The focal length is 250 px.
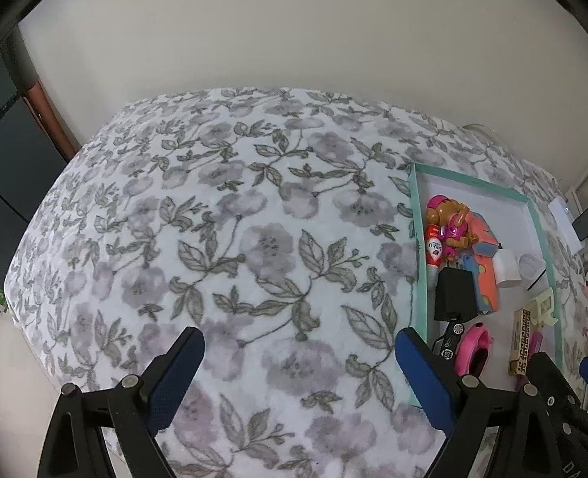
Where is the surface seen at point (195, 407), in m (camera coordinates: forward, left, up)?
(0.188, 0.100, -0.163)

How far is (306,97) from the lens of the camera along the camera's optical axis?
17.56 inches

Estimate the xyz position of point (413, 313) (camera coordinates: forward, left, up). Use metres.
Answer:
(0.225, -0.123, -0.075)

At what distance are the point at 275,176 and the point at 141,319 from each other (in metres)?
0.25

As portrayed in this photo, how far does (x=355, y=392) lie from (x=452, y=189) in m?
0.30

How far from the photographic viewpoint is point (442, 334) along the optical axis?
20.7cm

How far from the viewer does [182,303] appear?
247mm

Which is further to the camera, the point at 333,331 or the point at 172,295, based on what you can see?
the point at 172,295

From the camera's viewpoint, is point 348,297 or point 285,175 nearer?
point 348,297

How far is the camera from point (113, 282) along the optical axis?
0.27 metres

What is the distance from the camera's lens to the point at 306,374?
8.03 inches

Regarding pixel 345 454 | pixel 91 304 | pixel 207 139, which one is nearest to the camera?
pixel 345 454

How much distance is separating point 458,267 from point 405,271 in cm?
6.8

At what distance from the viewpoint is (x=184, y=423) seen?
0.18 meters

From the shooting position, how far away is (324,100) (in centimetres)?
43.8

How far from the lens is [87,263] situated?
0.936 ft

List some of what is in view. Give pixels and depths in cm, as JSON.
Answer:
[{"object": "floral-covered bed", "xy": [218, 246], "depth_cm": 28.1}]

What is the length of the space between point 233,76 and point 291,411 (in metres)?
0.66
